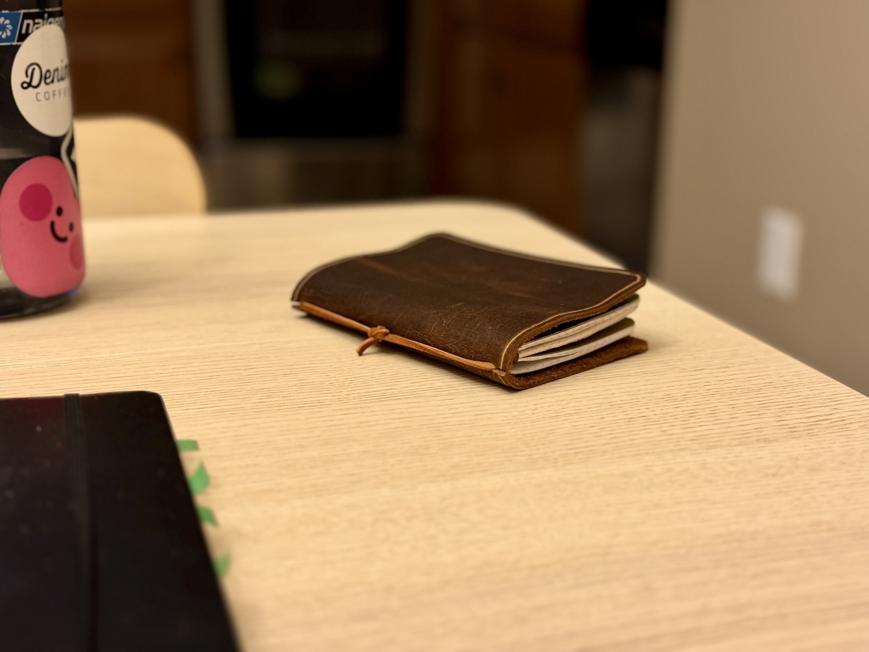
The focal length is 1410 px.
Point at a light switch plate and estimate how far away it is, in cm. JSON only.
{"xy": [779, 253], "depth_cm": 166.5}
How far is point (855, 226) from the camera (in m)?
1.489
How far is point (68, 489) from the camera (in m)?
0.698
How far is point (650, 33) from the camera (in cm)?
198.7
